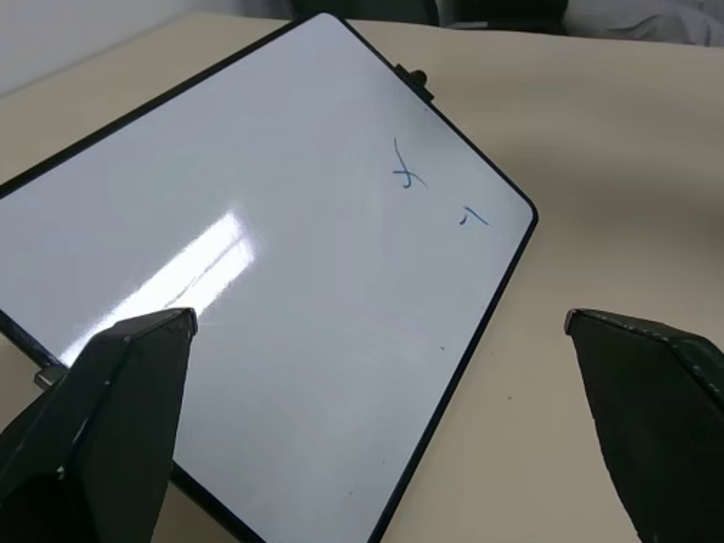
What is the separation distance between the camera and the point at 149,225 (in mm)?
228

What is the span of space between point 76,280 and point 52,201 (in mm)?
35

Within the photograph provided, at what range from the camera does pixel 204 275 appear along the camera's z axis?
9.12 inches

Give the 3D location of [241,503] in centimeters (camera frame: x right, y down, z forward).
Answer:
(-4.4, 8.4, 19.8)

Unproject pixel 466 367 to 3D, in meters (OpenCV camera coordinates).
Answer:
(0.053, 0.050, 0.288)

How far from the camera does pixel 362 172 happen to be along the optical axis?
0.312 metres

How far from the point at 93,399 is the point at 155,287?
0.162m

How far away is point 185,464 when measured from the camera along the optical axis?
193 mm

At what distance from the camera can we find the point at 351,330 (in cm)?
26.1

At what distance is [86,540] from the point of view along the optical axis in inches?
2.38

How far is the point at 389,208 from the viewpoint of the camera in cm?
31.1

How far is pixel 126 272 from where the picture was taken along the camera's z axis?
0.701 feet

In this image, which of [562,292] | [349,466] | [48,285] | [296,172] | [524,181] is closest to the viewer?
[48,285]

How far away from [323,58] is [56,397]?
311mm

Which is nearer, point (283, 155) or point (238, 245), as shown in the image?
point (238, 245)

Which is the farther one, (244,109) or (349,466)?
(244,109)

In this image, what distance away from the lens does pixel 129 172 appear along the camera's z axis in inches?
9.23

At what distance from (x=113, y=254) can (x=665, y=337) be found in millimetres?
195

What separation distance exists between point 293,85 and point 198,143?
8.0cm

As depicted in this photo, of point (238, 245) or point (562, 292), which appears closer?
point (238, 245)

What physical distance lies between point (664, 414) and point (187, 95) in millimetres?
255

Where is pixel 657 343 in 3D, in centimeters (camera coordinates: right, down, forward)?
(4.1, 1.0, 7.8)

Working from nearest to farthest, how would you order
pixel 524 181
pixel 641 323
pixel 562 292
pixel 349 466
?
pixel 641 323
pixel 349 466
pixel 562 292
pixel 524 181
